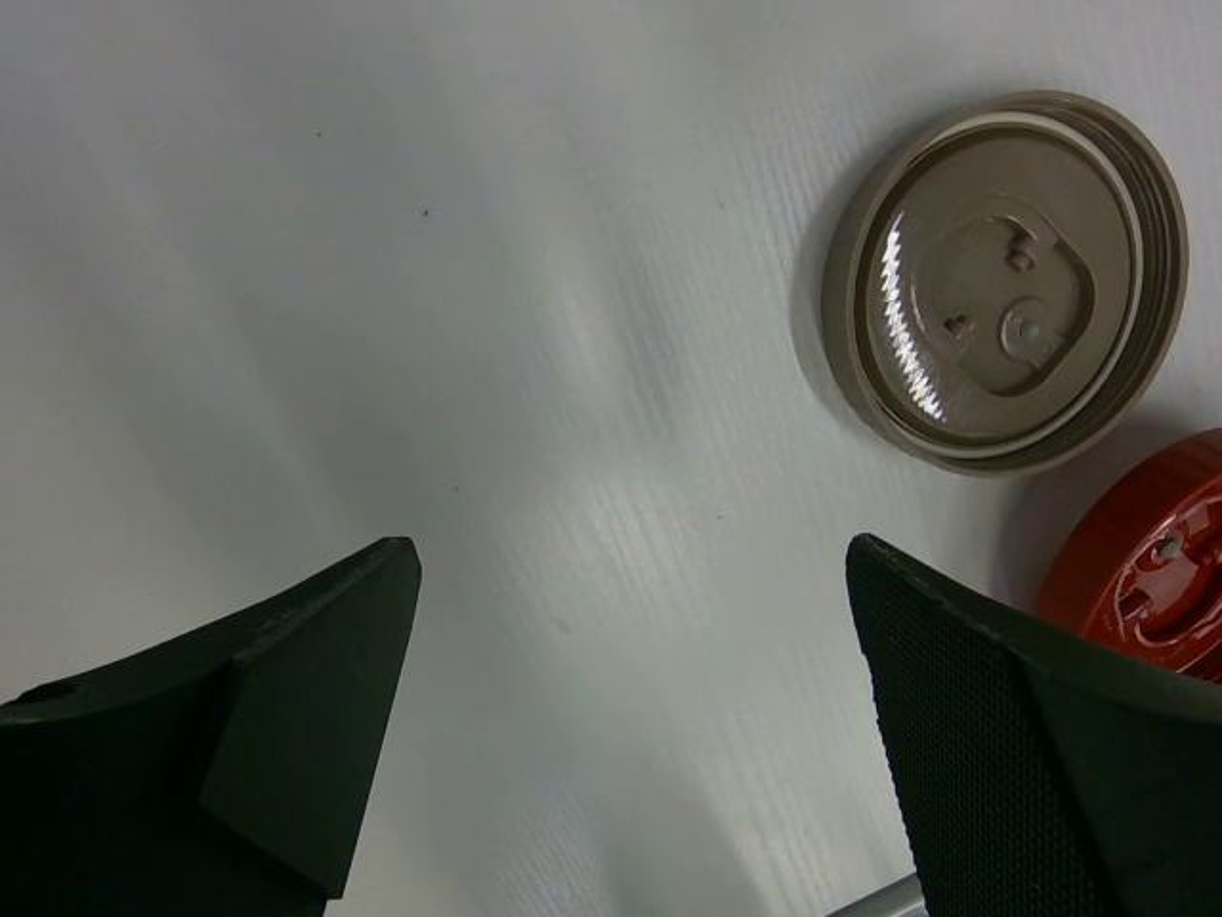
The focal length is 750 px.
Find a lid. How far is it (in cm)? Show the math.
Position in the image: (1007, 272)
Edges: (919, 453), (1095, 101)
Size in the image = √((1095 - 919)² + (453 - 101)²) = 394 px
Physical size ≈ 11.6 cm
Depth = focal length · physical size / size in the image = 750 · 11.6 / 394 = 22.1 cm
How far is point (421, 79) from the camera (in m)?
0.198
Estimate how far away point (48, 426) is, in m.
0.203
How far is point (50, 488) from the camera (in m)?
0.207
